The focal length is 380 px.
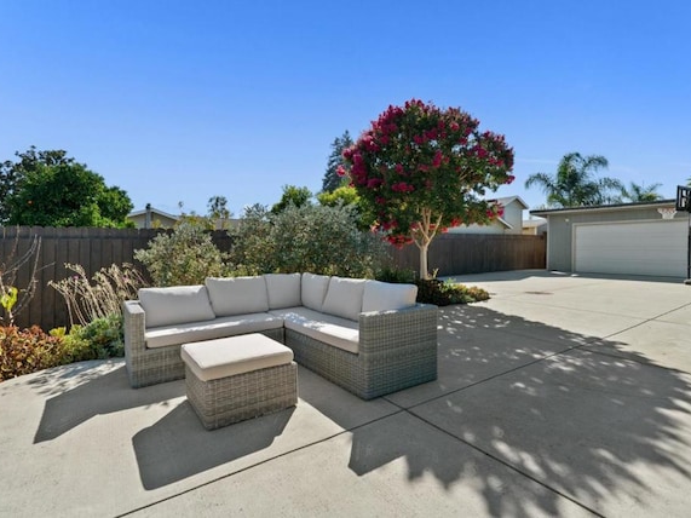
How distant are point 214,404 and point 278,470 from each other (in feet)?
2.52

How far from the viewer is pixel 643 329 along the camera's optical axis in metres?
5.74

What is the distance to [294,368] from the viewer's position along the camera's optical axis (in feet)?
10.3

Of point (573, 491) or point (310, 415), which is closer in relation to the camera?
point (573, 491)

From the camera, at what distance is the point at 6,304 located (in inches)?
124

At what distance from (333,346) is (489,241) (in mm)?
15010

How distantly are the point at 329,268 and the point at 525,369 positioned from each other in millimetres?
3438

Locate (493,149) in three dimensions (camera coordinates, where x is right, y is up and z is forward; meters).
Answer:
(3.21, 2.38, 8.28)

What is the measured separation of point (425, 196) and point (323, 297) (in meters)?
3.90

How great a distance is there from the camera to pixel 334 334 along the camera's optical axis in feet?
12.0

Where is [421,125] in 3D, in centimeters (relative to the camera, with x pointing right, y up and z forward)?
(158, 276, 791)

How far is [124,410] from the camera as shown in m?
3.10

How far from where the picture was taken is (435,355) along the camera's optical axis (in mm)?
3654

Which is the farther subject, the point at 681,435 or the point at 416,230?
the point at 416,230

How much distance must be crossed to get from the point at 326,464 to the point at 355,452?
0.22 meters

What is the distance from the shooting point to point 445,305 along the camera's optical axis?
8.20 meters

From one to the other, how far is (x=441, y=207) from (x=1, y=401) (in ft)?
23.1

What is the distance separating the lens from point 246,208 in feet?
21.9

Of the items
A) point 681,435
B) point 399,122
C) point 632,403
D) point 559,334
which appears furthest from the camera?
point 399,122

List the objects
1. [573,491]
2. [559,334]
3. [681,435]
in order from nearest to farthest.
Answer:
[573,491], [681,435], [559,334]

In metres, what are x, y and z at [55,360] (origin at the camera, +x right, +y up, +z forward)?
(-3.19, -1.11, 4.26)

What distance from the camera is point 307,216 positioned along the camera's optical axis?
21.1 ft

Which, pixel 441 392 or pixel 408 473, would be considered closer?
pixel 408 473
